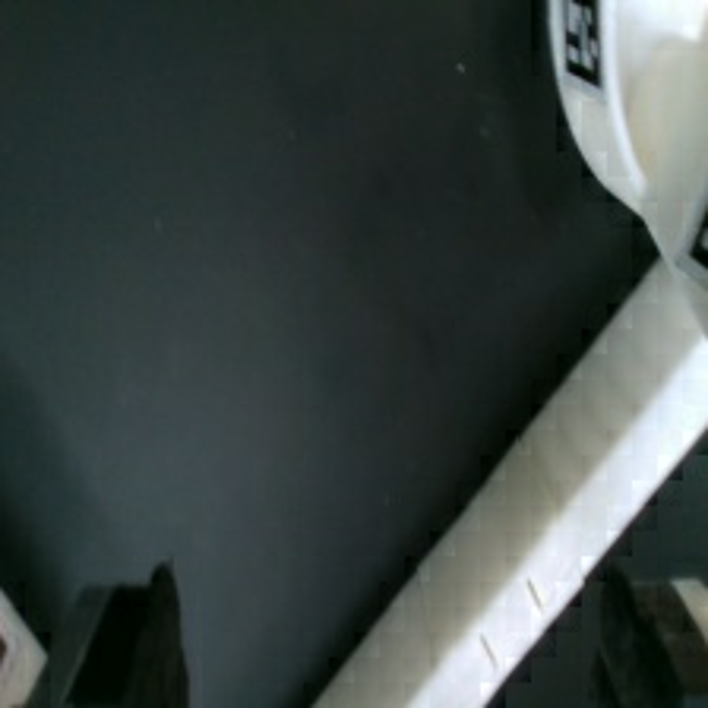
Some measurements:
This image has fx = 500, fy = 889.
* **closest to lens, point [58, 210] or point [191, 646]:** point [58, 210]
* **distance from camera to point [671, 459]:** 17 centimetres
* **depth to point [529, 440]:** 20 centimetres
* **point [140, 330] depth from viewpoint:** 17 centimetres
* **lens-to-point [668, 279] distance:** 18 centimetres
